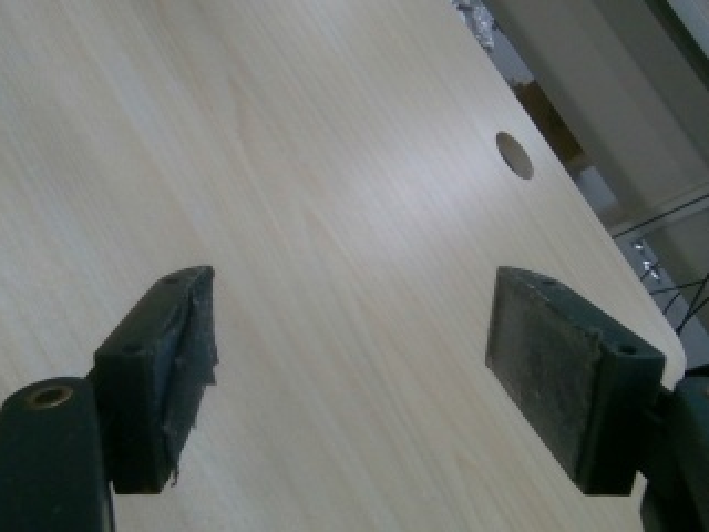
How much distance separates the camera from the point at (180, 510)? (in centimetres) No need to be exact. 16
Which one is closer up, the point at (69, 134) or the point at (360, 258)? point at (69, 134)
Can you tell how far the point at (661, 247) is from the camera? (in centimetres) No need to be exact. 96
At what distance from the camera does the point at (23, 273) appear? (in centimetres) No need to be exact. 16
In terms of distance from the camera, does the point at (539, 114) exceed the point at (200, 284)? yes
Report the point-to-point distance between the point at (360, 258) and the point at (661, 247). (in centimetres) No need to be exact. 89
